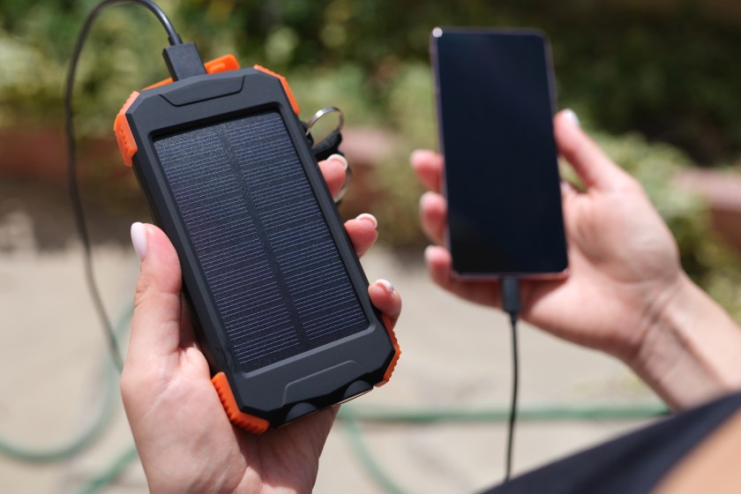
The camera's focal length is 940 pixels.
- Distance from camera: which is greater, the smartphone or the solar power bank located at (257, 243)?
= smartphone
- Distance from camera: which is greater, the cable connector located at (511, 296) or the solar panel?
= cable connector
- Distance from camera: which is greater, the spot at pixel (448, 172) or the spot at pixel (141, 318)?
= spot at pixel (448, 172)
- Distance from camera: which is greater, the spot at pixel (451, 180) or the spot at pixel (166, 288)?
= spot at pixel (451, 180)
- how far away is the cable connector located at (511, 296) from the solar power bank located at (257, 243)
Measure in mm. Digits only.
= 166
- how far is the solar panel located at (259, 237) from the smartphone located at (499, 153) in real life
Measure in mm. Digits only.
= 182
